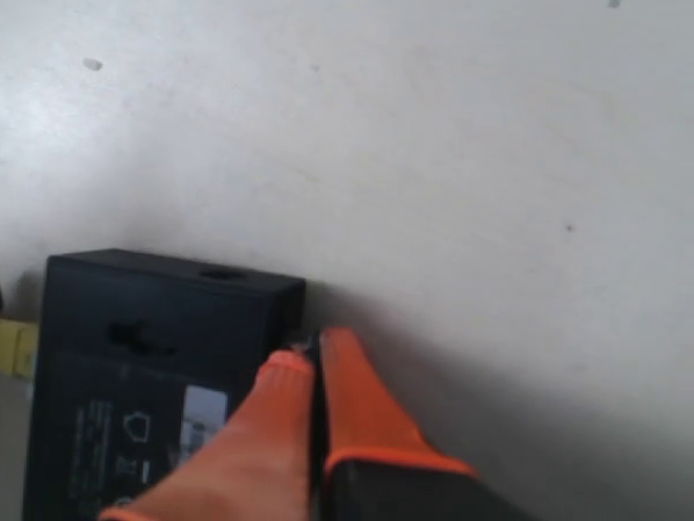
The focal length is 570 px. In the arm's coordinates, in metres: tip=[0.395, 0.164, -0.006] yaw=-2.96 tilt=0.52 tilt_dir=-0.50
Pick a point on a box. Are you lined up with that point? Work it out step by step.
Box: at (149, 359)
Going straight down, the gripper lands at: (335, 358)
Error right in the image ≈ -0.028 m
Error up in the image ≈ 0.003 m
Image right, in the arm's axes = (cos(yaw), sin(yaw)) = (cos(-2.96), sin(-2.96)) = (-0.984, -0.181)
Image up, in the arm's axes = (-sin(yaw), cos(yaw)) = (0.181, -0.984)
Move = error right × image right + error up × image up = -0.028 × (-0.984, -0.181) + 0.003 × (0.181, -0.984) = (0.028, 0.002) m
New position = tip + move = (0.395, 0.164) + (0.028, 0.002) = (0.423, 0.166) m
Distance to move = √(0.028² + 0.002²) = 0.028 m
Lined up (within 0.02 m)? 0.028 ≥ 0.02, so no
